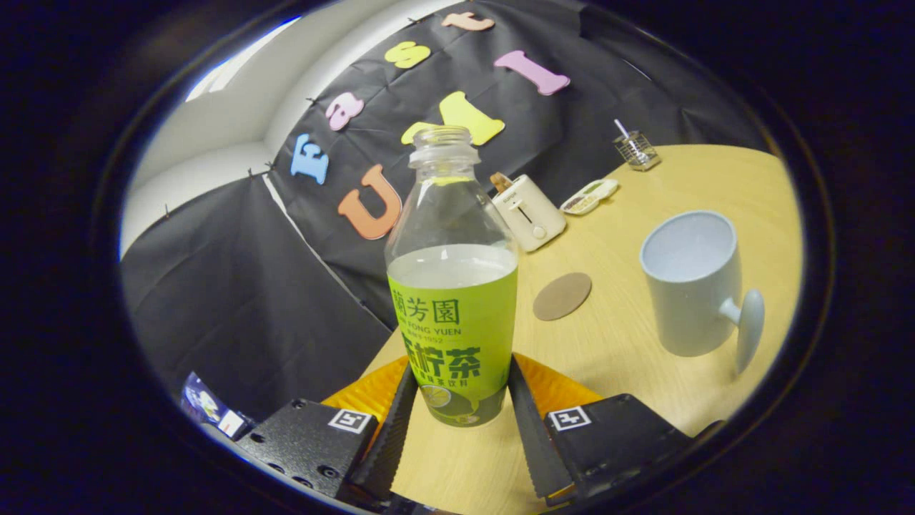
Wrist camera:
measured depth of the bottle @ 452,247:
8.9 cm
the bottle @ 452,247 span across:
5.5 cm
